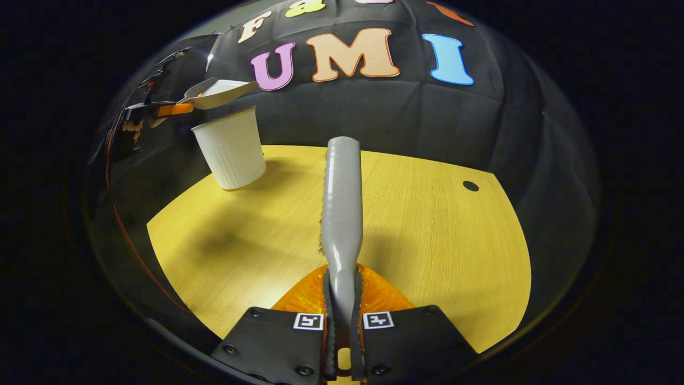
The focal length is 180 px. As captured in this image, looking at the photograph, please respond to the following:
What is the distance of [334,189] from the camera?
5.31 inches

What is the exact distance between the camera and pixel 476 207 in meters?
0.300

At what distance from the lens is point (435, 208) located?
12.15 inches

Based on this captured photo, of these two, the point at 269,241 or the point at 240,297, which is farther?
the point at 269,241

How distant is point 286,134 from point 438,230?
76.1 cm

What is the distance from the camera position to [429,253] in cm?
23.3

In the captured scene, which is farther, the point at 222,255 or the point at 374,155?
the point at 374,155

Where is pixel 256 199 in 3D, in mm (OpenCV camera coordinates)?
(-190, -25, 379)

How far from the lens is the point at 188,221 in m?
0.328

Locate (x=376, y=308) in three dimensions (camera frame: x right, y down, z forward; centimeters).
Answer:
(2.1, 6.1, 8.1)

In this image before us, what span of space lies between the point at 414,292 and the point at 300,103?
79.2 cm

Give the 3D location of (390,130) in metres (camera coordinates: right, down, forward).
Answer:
(0.195, -0.330, 0.577)

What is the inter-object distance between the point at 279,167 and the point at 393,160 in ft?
1.156

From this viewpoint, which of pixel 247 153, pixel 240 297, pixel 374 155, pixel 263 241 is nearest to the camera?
pixel 240 297

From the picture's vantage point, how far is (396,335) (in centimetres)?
5.1

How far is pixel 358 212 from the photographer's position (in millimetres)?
130

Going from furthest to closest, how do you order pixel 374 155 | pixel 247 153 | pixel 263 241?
pixel 374 155, pixel 247 153, pixel 263 241

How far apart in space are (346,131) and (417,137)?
10.95 inches

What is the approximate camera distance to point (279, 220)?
1.042 feet

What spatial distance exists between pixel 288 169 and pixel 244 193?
15.4 centimetres

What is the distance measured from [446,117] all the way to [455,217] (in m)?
0.448

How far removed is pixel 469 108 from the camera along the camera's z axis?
39.3cm

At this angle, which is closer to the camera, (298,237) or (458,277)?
(458,277)
